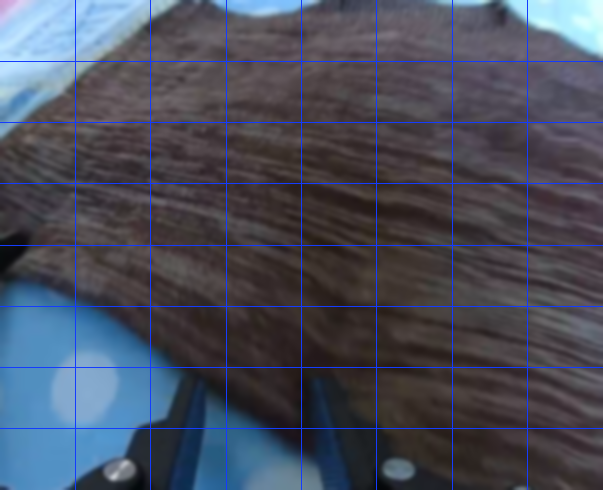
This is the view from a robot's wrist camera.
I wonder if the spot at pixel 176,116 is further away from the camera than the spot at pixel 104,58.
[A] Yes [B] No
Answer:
B
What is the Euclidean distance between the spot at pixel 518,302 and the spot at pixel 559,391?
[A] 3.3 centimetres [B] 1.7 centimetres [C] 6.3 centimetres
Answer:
A
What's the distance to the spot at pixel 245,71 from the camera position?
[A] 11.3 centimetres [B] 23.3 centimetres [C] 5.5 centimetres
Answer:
B
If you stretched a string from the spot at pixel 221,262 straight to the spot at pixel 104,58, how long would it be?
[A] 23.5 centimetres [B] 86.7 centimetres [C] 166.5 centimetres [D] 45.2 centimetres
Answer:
A
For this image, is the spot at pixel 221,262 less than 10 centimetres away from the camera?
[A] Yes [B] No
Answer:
B
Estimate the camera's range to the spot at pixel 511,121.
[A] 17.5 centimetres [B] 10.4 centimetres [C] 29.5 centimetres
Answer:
A
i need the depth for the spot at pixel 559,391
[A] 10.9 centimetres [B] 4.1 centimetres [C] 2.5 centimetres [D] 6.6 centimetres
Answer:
A
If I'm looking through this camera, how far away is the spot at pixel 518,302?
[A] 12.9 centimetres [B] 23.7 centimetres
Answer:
A
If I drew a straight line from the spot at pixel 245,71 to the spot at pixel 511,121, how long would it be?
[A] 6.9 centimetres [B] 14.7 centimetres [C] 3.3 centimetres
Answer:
B
